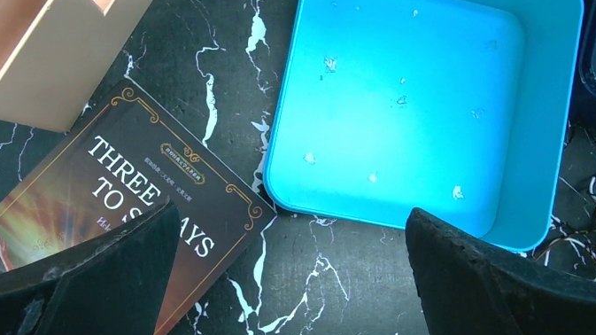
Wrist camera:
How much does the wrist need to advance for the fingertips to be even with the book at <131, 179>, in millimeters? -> 78 mm.
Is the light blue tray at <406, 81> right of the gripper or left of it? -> Right.
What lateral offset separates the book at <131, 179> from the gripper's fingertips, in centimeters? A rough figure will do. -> Left by 11 cm.
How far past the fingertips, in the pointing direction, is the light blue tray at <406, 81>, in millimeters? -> 153 mm.
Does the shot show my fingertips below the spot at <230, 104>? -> Yes.
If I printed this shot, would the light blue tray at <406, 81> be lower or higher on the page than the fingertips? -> Higher.
